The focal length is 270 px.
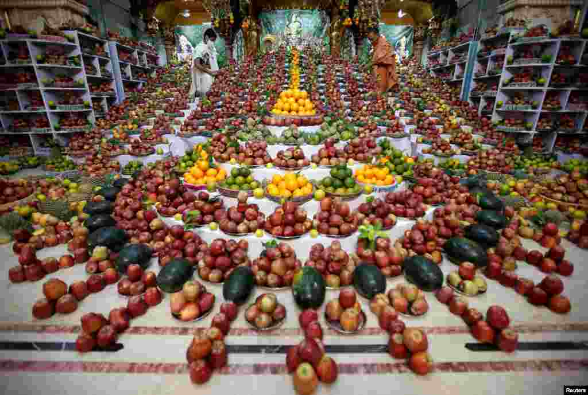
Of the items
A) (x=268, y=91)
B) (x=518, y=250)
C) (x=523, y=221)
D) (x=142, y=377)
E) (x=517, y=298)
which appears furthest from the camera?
(x=268, y=91)

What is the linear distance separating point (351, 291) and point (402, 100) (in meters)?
8.72

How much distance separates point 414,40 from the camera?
57.8 ft

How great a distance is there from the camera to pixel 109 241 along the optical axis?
109 inches

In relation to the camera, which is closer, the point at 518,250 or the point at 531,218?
the point at 518,250

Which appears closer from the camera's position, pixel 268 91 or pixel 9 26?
pixel 268 91

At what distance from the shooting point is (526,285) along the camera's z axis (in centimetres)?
234

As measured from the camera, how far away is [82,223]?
3.48 metres

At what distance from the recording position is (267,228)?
2.85 m

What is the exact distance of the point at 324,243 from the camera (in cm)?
284

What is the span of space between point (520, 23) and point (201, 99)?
1006 centimetres

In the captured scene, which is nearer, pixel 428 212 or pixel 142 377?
pixel 142 377

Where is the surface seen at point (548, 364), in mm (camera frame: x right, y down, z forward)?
(1689, 1112, 1818)

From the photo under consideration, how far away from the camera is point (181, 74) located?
13.5 metres

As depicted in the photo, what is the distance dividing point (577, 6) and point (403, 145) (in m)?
7.26

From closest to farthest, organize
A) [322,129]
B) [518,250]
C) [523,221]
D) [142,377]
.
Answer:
[142,377], [518,250], [523,221], [322,129]

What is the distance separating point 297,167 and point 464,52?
12.5 meters

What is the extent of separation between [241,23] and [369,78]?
1069 centimetres

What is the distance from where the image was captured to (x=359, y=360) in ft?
6.03

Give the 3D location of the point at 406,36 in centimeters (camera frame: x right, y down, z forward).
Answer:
(810, -1154, 1969)

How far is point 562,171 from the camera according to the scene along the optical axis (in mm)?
6168

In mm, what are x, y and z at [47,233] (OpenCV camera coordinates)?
(-2950, 427, 3287)

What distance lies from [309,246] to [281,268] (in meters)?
0.56
